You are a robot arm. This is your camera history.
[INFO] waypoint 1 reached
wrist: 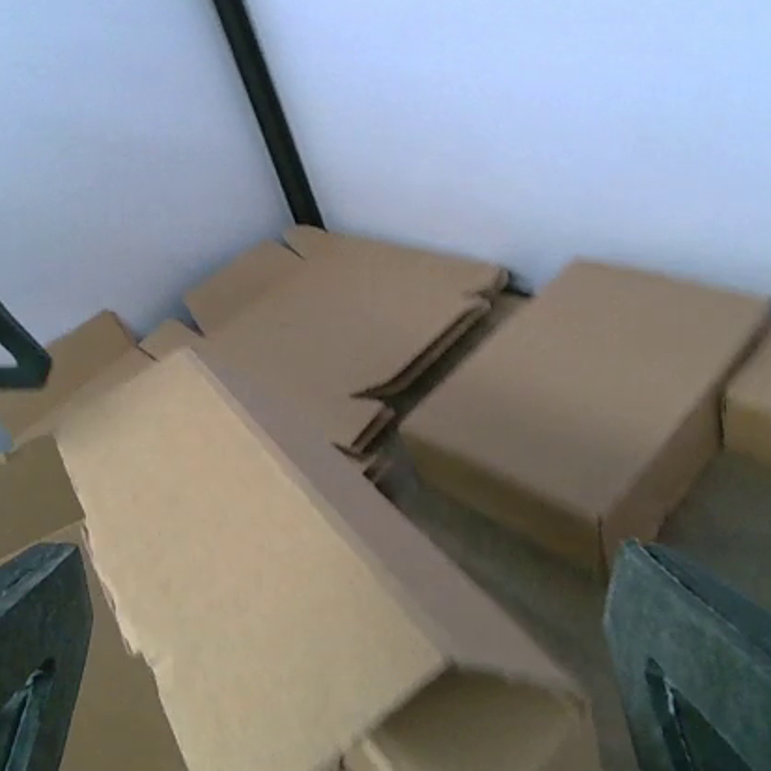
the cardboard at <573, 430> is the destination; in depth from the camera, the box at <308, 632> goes farther
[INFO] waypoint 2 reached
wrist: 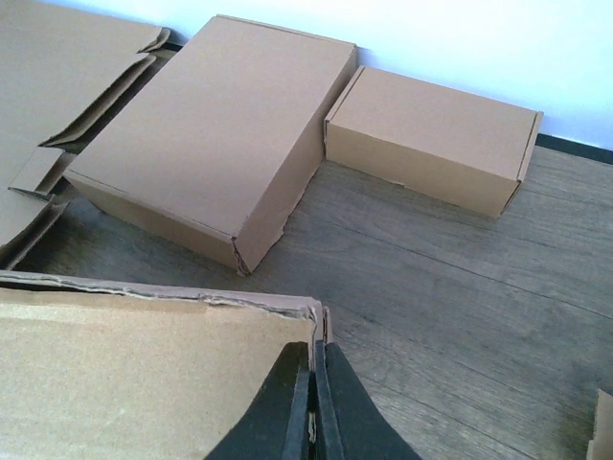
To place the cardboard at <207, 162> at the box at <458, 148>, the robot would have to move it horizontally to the right in the image.
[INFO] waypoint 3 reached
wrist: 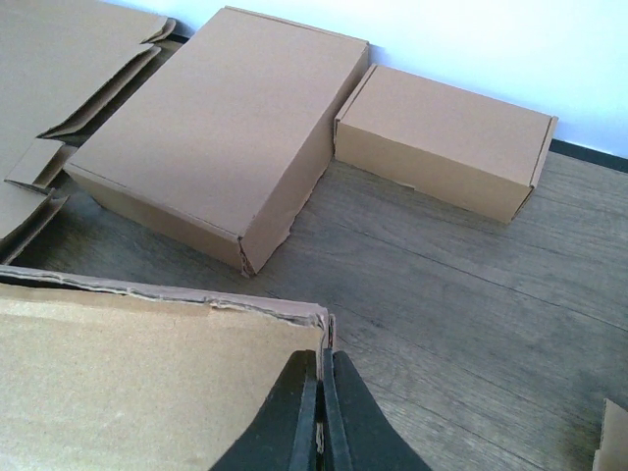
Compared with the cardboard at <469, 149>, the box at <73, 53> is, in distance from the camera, farther.
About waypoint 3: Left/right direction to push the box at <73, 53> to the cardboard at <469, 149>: right.
